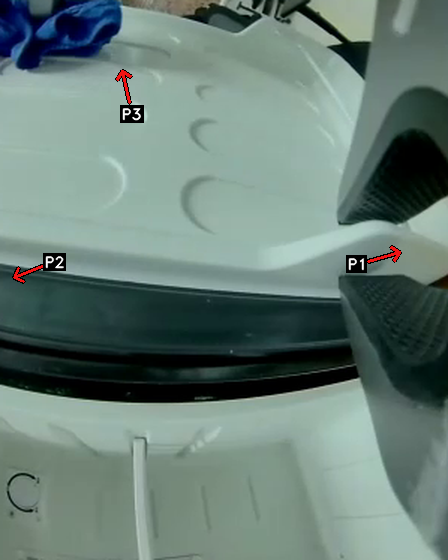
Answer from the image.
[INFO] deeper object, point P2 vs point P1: point P1
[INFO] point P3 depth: 5.2 in
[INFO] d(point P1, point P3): 9.4 in
